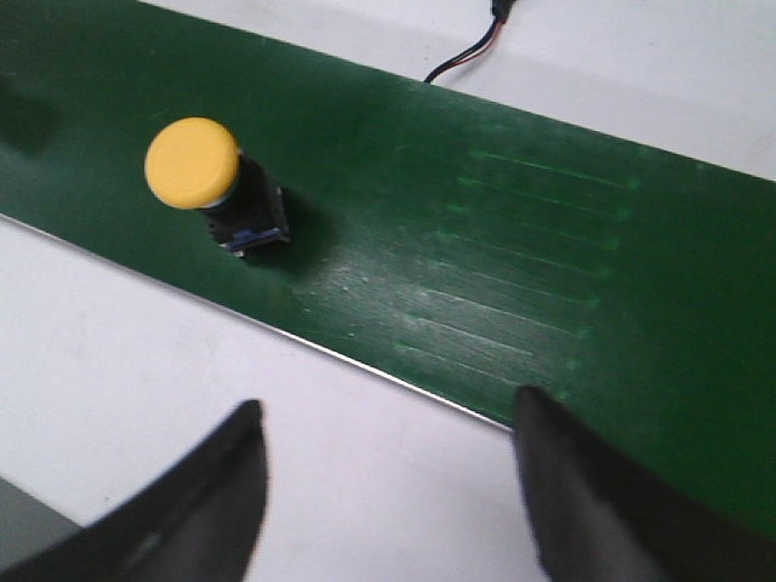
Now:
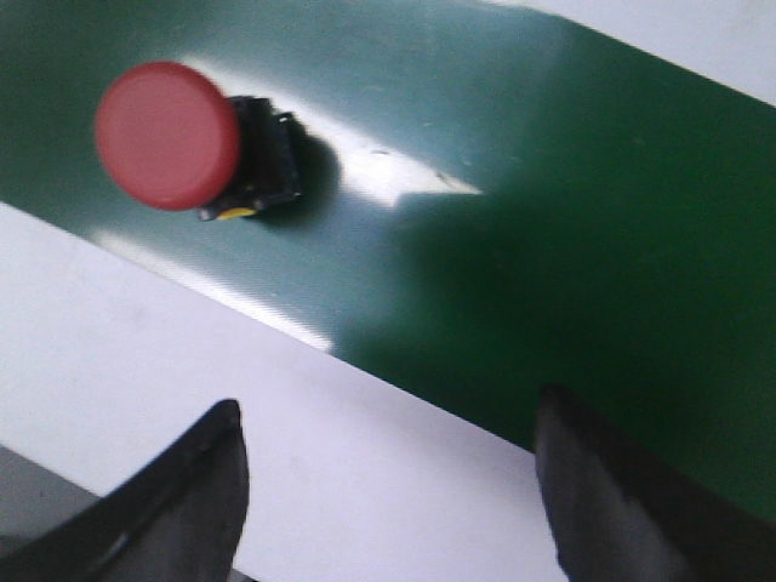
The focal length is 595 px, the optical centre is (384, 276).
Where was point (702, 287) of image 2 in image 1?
[760, 321]
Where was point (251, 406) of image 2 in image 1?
[359, 493]
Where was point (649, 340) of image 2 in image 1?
[724, 368]
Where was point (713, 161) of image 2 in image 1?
[744, 223]
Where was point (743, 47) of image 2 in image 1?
[750, 165]
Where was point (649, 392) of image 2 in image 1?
[735, 415]
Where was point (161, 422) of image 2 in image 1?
[275, 514]
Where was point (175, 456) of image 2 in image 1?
on the gripper
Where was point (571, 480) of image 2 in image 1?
on the gripper
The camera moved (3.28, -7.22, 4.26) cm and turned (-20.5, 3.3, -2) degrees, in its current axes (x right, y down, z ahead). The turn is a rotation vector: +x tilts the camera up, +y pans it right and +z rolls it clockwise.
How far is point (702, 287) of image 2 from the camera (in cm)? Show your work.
Same point in image 1: (760, 321)
Lens distortion: small
With the camera's turn undone = (760, 321) rotated by (20.5, -3.3, 2) degrees = (727, 118)
Disparity in y = 118 - 287 = -169 px
Pixels from centre = 118 - 276 = -158 px
Depth = (focal length * move down - pixels from centre * move ahead) / disparity = (595 * (-7.22) - (-158) * 4.26) / (-169) = (-4295.9 - (-673.08)) / (-169) = -3622.82 / (-169) = 21.4 cm
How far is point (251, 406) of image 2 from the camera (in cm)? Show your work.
Same point in image 1: (359, 493)
Lens distortion: small
With the camera's turn undone = (359, 493) rotated by (20.5, -3.3, 2) degrees = (323, 270)
Disparity in y = 270 - 406 = -136 px
Pixels from centre = 270 - 276 = -6 px
Depth = (focal length * move down - pixels from centre * move ahead) / disparity = (595 * (-7.22) - (-6) * 4.26) / (-136) = (-4295.9 - (-25.56)) / (-136) = -4270.34 / (-136) = 31.4 cm
